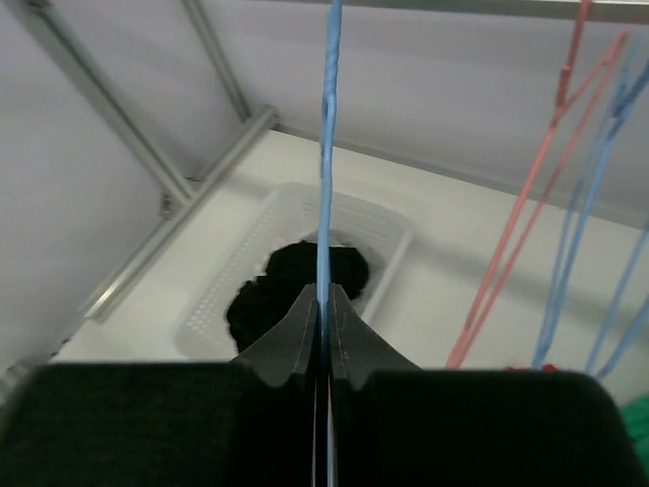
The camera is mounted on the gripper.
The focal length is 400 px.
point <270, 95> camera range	36 inches.
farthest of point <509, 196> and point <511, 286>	Point <509, 196>.
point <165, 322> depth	29 inches.
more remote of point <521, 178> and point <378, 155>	Point <378, 155>.
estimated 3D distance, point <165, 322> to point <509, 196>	26 inches.
